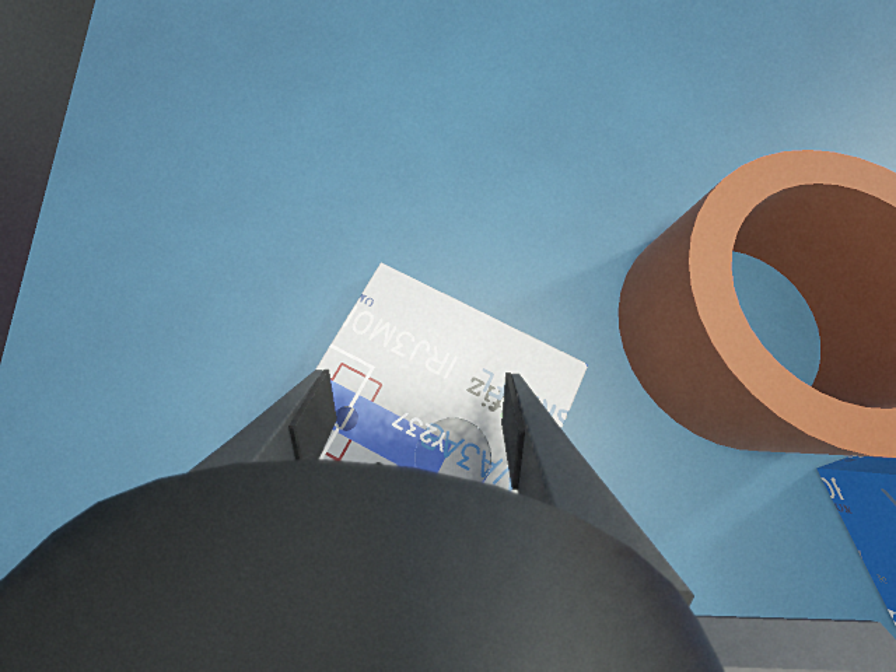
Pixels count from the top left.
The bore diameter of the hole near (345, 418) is 0.009 meters.
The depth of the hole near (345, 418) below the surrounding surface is 0.005 meters.
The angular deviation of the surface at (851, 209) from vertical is 0 degrees.
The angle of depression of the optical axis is 75 degrees.
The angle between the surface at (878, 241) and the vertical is 0 degrees.
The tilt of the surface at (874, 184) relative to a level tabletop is 0 degrees.
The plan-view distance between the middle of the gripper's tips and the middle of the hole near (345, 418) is 0.029 meters.
